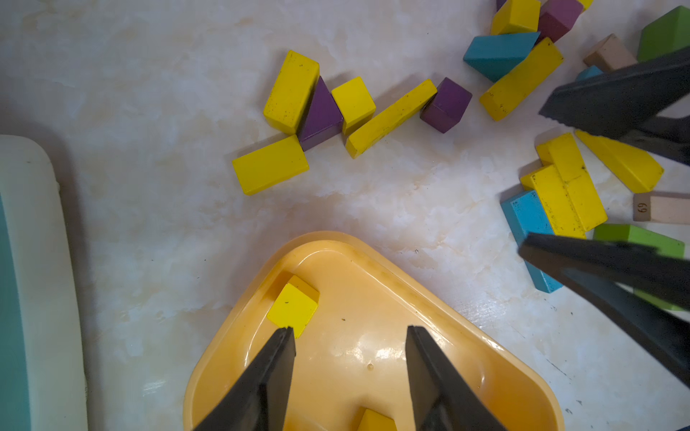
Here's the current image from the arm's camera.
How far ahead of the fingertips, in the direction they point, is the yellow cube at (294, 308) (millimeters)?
Approx. 71 millimeters.

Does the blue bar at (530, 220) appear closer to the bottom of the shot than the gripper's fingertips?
No.

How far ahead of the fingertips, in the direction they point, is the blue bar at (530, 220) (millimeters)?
Approx. 139 millimeters.

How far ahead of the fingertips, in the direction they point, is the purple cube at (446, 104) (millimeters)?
Approx. 168 millimeters.

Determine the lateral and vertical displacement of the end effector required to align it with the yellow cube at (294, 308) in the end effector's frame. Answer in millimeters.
To center the yellow cube at (294, 308) on the tool axis, the gripper moves 41 millimeters left and 63 millimeters down.

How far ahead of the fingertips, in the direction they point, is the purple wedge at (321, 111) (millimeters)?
Approx. 153 millimeters.

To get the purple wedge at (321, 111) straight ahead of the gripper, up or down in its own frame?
Shift up.

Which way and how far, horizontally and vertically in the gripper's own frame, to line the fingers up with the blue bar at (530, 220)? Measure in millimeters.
The alignment correction needed for the blue bar at (530, 220) in the tool frame is 175 millimeters right and 28 millimeters down.

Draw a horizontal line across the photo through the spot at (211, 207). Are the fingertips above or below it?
In the photo, the fingertips are below the spot at (211, 207).

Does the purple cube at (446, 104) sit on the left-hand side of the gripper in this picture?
No.

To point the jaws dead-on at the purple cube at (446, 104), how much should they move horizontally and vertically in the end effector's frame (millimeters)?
Move the gripper 88 millimeters right and 66 millimeters up.

